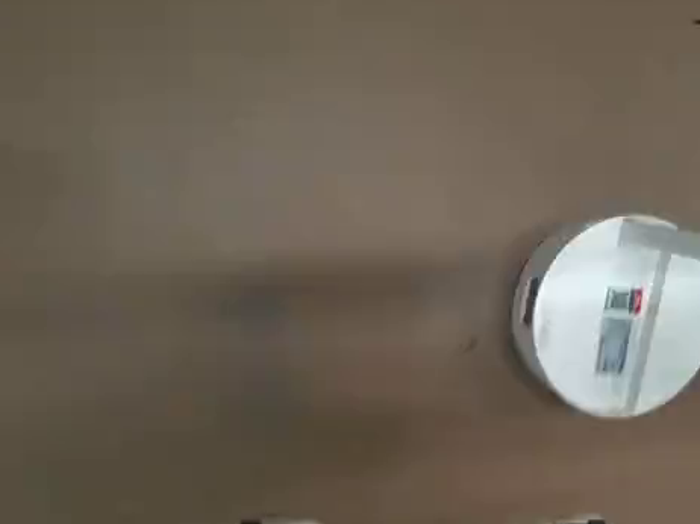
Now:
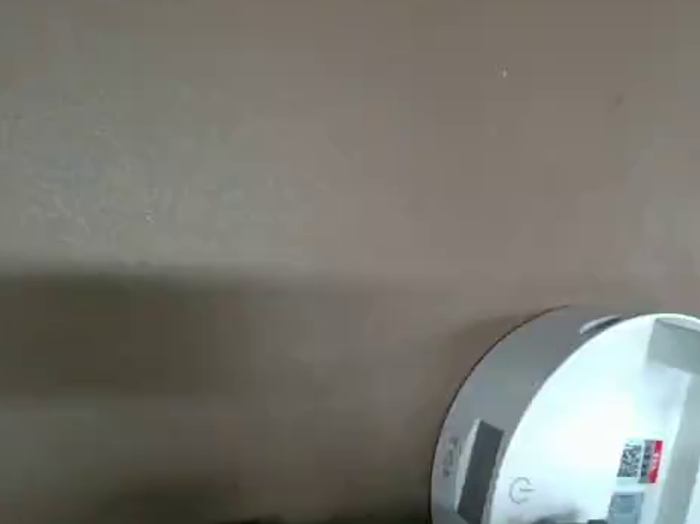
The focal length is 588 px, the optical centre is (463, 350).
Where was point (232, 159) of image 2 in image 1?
[408, 158]
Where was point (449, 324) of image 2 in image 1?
[517, 231]
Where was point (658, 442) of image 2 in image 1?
[639, 290]
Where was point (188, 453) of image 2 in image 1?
[396, 295]
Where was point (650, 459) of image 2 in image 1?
[634, 299]
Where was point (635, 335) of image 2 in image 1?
[611, 228]
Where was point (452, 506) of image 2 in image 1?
[520, 321]
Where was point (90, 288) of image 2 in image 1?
[354, 222]
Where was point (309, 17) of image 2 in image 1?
[438, 84]
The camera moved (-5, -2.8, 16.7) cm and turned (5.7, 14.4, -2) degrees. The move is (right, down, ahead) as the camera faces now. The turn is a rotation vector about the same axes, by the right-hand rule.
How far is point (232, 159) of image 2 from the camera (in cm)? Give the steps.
In image 1: (408, 158)
Lens distortion: small
Corrected for the turn = (408, 158) rotated by (-5.7, -14.4, 2) degrees = (262, 208)
Disparity in y = 208 − 159 = 49 px
Pixels from centre = 208 − 350 = -142 px
Depth = (focal length × move down − pixels from centre × move ahead) / disparity = (588 × (-2.8) − (-142) × 16.7) / 49 = (-1646.4 − (-2371.4)) / 49 = 725 / 49 = 14.8 cm
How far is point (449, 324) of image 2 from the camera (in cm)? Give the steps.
In image 1: (517, 231)
Lens distortion: small
Corrected for the turn = (517, 231) rotated by (-5.7, -14.4, 2) degrees = (372, 290)
Disparity in x = 372 − 449 = -77 px
Pixels from centre = 372 − 463 = -91 px
Depth = (focal length × move right − pixels from centre × move ahead) / disparity = (588 × (-5) − (-91) × 16.7) / (-77) = (-2940 − (-1519.7)) / (-77) = -1420.3 / (-77) = 18.4 cm
